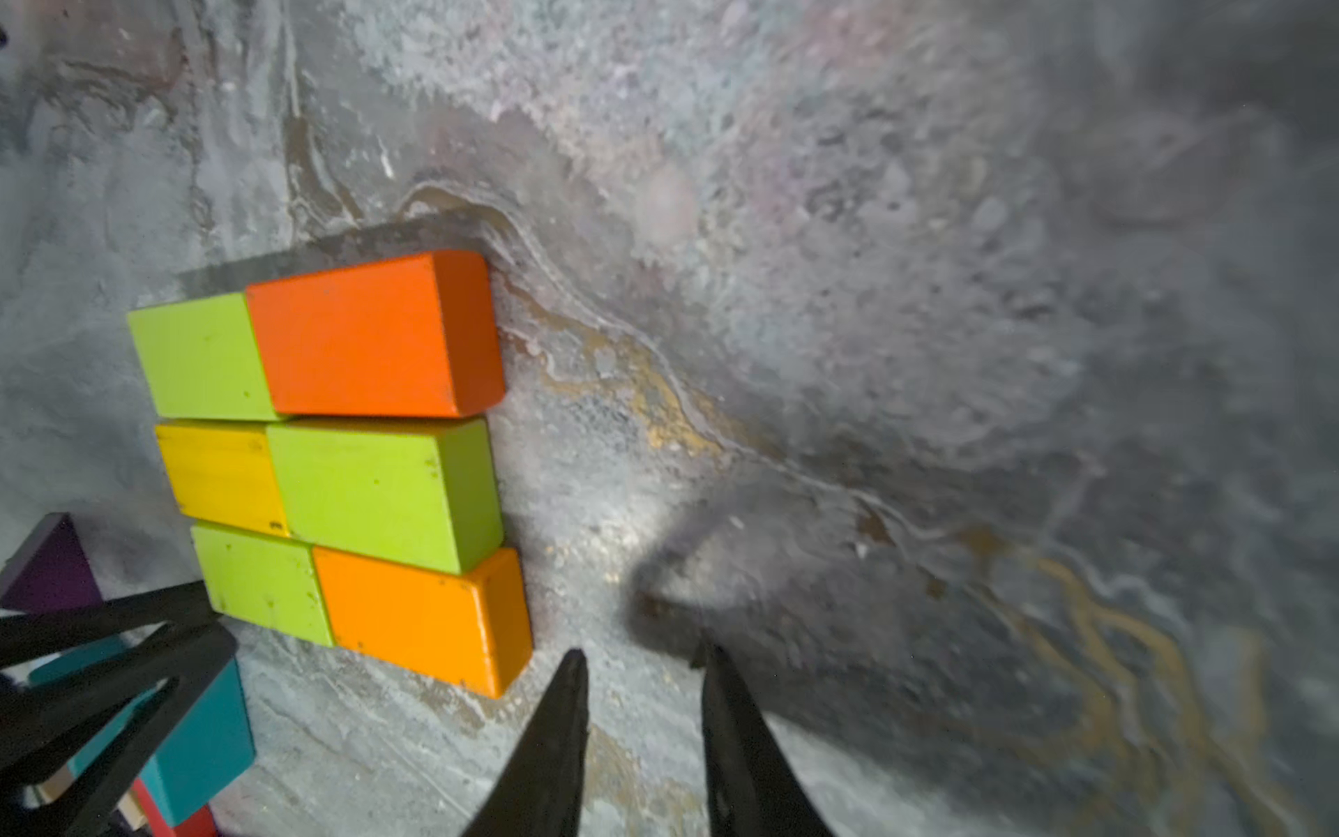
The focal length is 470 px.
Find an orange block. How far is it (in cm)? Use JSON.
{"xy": [374, 338], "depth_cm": 9.2}
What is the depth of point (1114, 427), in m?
0.064
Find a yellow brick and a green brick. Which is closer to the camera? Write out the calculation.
Yellow brick: pixel (216, 455), depth ≈ 12.7 cm
Green brick: pixel (388, 489), depth ≈ 10.1 cm
Compare the depths: 10.1 < 12.7
Closer to the camera: green brick
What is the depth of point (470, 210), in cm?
9.7
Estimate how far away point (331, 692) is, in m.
0.163
